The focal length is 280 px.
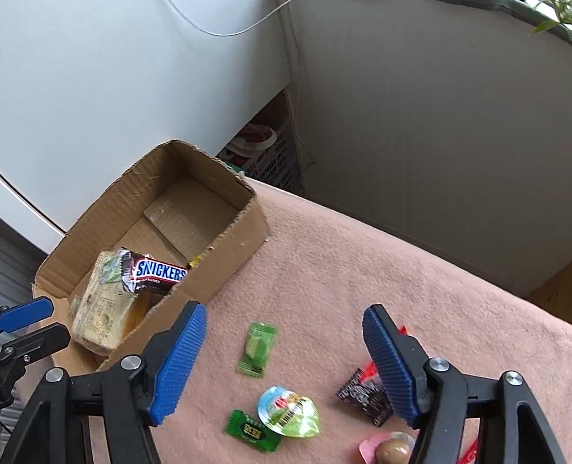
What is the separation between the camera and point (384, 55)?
0.47m

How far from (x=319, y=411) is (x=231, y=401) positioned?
0.244ft

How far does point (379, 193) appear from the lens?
0.85 m

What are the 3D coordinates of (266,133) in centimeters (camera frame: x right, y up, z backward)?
(-5.4, 26.9, -73.9)

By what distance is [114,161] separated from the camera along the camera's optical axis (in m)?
0.36

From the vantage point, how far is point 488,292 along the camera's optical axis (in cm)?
21.1

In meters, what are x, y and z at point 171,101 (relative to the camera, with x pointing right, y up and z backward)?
(-0.189, 0.219, -0.405)

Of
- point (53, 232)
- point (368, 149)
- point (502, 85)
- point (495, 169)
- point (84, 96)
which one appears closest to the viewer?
point (84, 96)

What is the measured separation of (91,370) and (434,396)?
12.01 inches

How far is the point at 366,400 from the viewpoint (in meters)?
0.18

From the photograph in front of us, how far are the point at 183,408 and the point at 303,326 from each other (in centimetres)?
13.4

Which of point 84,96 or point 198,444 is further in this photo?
point 84,96

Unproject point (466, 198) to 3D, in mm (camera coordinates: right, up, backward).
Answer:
(484, 92, -642)

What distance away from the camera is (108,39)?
25.6 centimetres

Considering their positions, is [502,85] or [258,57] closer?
[502,85]

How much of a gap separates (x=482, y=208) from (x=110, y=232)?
823 mm

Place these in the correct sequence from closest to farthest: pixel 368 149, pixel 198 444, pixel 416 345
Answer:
1. pixel 416 345
2. pixel 198 444
3. pixel 368 149

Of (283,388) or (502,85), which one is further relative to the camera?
(502,85)

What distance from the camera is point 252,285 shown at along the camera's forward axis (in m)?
0.26

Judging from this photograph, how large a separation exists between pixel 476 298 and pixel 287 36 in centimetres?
64.5

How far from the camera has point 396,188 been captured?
78.6 centimetres

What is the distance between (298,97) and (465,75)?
1.455ft

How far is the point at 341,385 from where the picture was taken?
0.655ft
